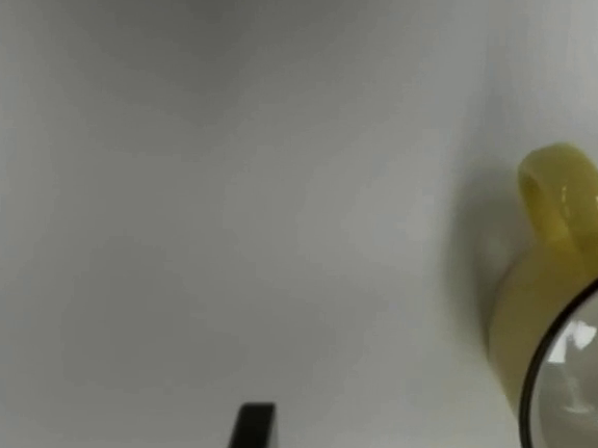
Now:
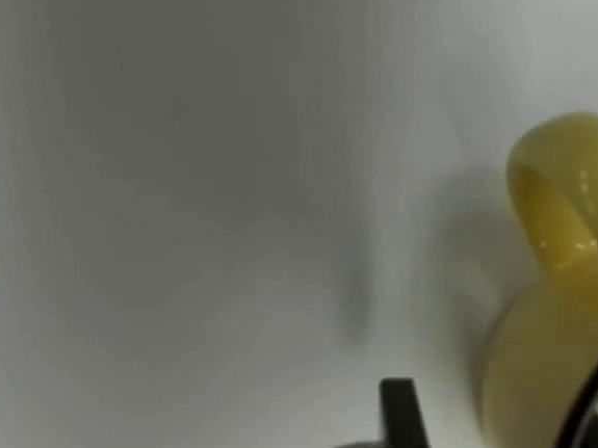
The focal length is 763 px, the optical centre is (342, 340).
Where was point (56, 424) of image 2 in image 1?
[186, 344]
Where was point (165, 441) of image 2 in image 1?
[263, 358]
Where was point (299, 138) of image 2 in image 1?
[365, 143]
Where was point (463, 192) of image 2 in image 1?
[483, 183]
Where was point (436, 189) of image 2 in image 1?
[463, 181]
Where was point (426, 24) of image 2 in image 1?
[460, 61]
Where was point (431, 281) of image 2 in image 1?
[457, 247]
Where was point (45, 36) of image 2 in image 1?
[186, 68]
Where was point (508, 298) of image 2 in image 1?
[513, 261]
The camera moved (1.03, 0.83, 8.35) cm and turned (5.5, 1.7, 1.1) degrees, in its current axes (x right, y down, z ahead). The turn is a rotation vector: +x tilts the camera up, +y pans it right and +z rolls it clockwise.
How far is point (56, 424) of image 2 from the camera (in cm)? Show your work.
Match in image 1: (186, 344)
Lens distortion: small
Without the rotation = (186, 344) rotated by (-5.5, -1.7, -1.1) degrees = (162, 421)
Shift in x = 162 - 56 = 106 px
Pixels from centre = 162 - 342 = -180 px
Depth = (focal length * move right - pixels from centre * move ahead) / shift = (763 * 1.03 - (-180) * 8.35) / 106 = (785.89 - (-1503)) / 106 = 2288.89 / 106 = 21.6 cm
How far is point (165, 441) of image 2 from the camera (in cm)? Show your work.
Match in image 1: (263, 358)
Lens distortion: small
Without the rotation = (263, 358) rotated by (-5.5, -1.7, -1.1) degrees = (240, 434)
Shift in x = 240 - 165 = 75 px
Pixels from centre = 240 - 342 = -102 px
Depth = (focal length * move right - pixels from centre * move ahead) / shift = (763 * 1.03 - (-102) * 8.35) / 75 = (785.89 - (-851.7)) / 75 = 1637.59 / 75 = 21.8 cm
